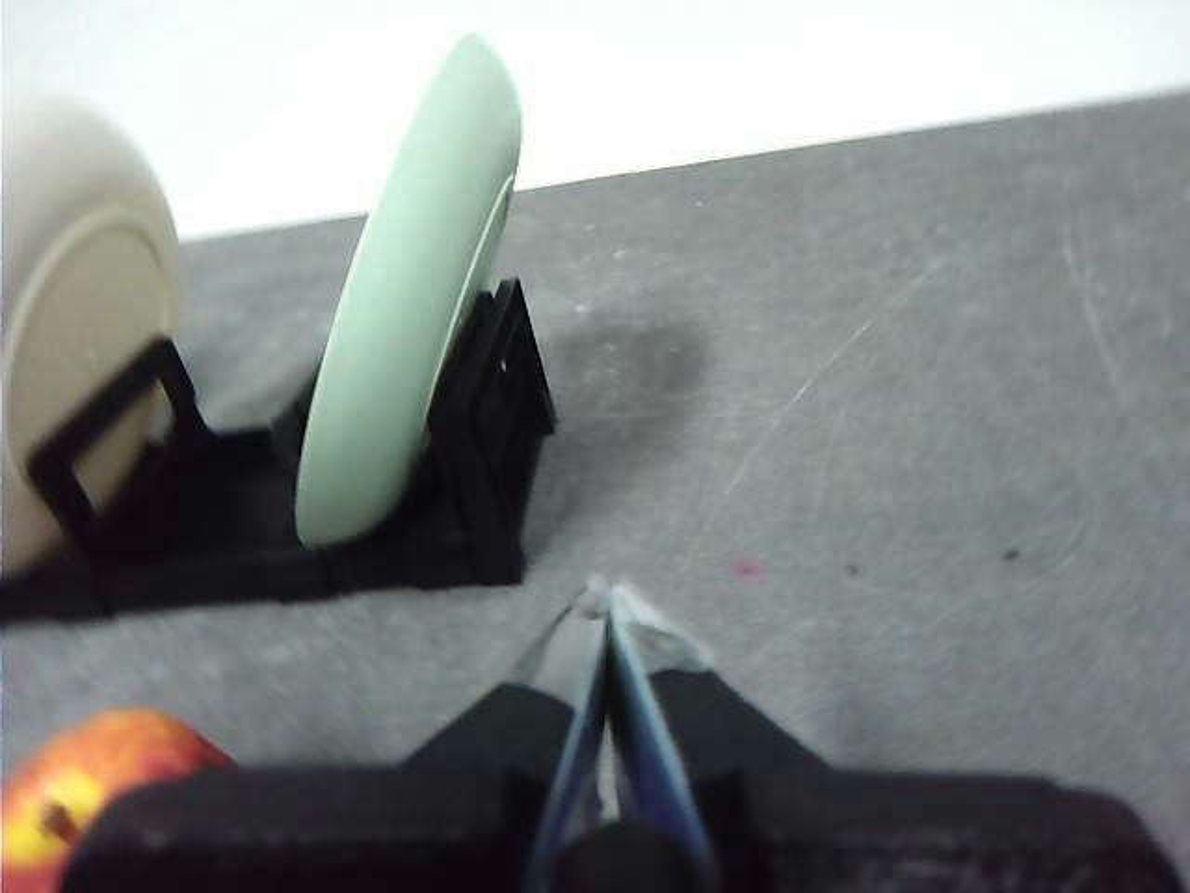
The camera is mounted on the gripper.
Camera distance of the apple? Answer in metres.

0.206 metres.

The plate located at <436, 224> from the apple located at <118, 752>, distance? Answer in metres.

0.161 metres.

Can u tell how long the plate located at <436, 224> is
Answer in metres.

0.177 metres.

